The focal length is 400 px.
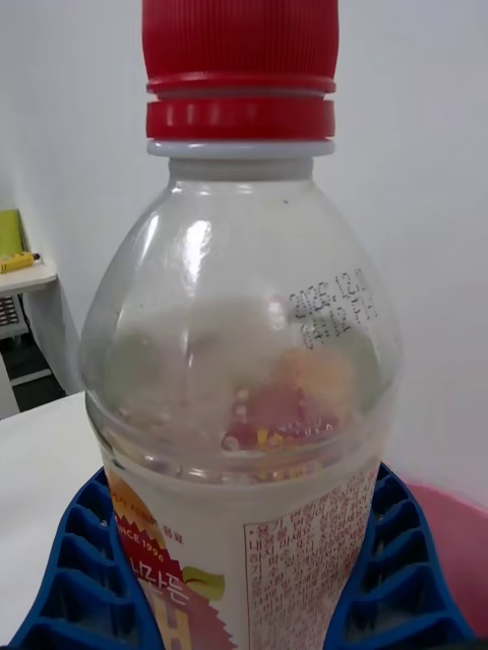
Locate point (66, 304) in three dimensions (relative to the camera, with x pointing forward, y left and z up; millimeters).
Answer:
(1530, 664, 92)

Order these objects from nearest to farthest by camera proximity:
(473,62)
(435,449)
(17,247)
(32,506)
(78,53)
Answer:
(473,62) → (435,449) → (32,506) → (78,53) → (17,247)

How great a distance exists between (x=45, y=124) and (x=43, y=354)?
2251 mm

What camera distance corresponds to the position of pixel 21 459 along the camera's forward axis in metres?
0.71

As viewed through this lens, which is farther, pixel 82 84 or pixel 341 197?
pixel 82 84

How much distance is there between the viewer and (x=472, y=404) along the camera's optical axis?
28.0cm

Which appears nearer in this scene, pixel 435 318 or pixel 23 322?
pixel 435 318

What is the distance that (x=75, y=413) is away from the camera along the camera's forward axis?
835mm

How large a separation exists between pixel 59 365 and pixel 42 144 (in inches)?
55.75

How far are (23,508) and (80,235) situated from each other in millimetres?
709

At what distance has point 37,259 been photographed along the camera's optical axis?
175.3cm

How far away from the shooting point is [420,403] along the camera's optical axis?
31.6 cm

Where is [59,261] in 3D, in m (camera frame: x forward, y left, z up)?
(1.413, 0.640, 0.237)

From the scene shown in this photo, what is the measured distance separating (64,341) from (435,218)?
182.3 centimetres

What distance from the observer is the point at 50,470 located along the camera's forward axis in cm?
67.6

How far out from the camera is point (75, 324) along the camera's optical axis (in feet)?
4.86

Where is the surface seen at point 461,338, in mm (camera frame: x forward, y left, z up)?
(274, -153, -7)

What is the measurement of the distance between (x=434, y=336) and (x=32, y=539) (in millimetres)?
579

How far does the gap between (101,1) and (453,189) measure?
0.63 m

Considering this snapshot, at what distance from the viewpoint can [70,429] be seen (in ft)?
2.58

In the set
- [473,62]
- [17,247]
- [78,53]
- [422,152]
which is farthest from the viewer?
[17,247]

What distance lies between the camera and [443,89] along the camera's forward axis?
0.786ft

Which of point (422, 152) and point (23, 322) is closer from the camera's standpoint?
point (422, 152)
